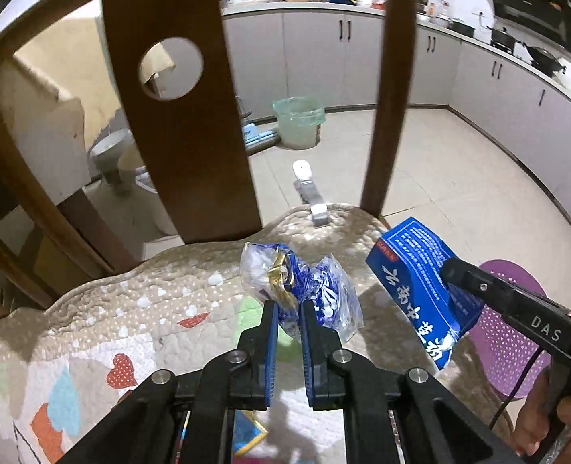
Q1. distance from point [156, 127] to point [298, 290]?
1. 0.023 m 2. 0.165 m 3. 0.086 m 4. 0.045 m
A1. 2.

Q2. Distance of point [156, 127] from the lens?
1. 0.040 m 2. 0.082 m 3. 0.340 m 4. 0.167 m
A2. 4.

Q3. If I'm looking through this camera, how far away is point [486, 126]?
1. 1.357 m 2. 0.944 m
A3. 1.

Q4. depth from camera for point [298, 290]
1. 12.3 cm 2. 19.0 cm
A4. 1.

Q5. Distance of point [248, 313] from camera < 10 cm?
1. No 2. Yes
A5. 1.

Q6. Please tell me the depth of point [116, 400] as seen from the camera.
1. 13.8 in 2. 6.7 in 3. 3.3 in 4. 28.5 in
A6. 2.

